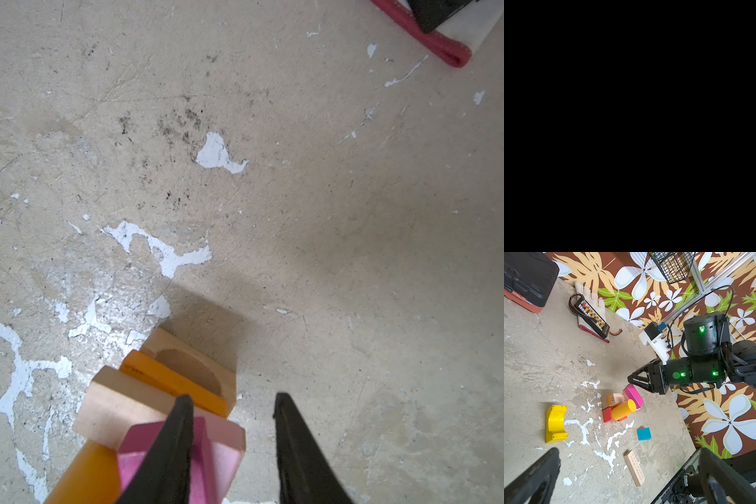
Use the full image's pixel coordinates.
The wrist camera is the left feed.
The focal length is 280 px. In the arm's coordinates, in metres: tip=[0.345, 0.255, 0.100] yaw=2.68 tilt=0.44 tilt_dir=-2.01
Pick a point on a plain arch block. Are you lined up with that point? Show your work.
Plain arch block: pixel (191, 362)
Where the gripper would land: (230, 331)
Offset right in the image ~ -0.023 m
Offset up in the image ~ -0.012 m
Image right, in the arm's axes = (cos(yaw), sin(yaw)) = (cos(2.68), sin(2.68)) = (-0.895, 0.445)
Image up, in the arm's axes = (-sin(yaw), cos(yaw)) = (-0.445, -0.895)
Move = offset right * image right + offset up * image up = -0.023 * (-0.895, 0.445) + (-0.012) * (-0.445, -0.895) = (0.026, 0.001) m
New position = tip + move = (0.345, 0.255) + (0.026, 0.001) = (0.371, 0.256) m
Distance to move = sqrt(0.026**2 + 0.001**2) = 0.026 m
Lined up (within 0.02 m)? 0.026 >= 0.02, so no
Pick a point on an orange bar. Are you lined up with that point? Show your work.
Orange bar: pixel (174, 383)
Where the gripper would land: (230, 331)
Offset right in the image ~ -0.028 m
Offset up in the image ~ -0.013 m
Image right, in the arm's axes = (cos(yaw), sin(yaw)) = (cos(2.68), sin(2.68)) = (-0.895, 0.445)
Image up, in the arm's axes = (-sin(yaw), cos(yaw)) = (-0.445, -0.895)
Move = offset right * image right + offset up * image up = -0.028 * (-0.895, 0.445) + (-0.013) * (-0.445, -0.895) = (0.031, -0.001) m
New position = tip + move = (0.345, 0.255) + (0.031, -0.001) = (0.376, 0.254) m
Distance to move = sqrt(0.031**2 + (-0.001)**2) = 0.031 m
Lined up (within 0.02 m)? 0.031 >= 0.02, so no
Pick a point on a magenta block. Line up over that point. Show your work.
Magenta block: pixel (208, 463)
Where the gripper would land: (230, 331)
Offset right in the image ~ -0.007 m
Offset up in the image ~ -0.019 m
Image right, in the arm's axes = (cos(yaw), sin(yaw)) = (cos(2.68), sin(2.68)) = (-0.895, 0.445)
Image up, in the arm's axes = (-sin(yaw), cos(yaw)) = (-0.445, -0.895)
Move = offset right * image right + offset up * image up = -0.007 * (-0.895, 0.445) + (-0.019) * (-0.445, -0.895) = (0.015, 0.014) m
New position = tip + move = (0.345, 0.255) + (0.015, 0.014) = (0.360, 0.269) m
Distance to move = sqrt(0.015**2 + 0.014**2) = 0.021 m
Lined up to begin with (within 0.02 m)? 0.021 >= 0.02, so no
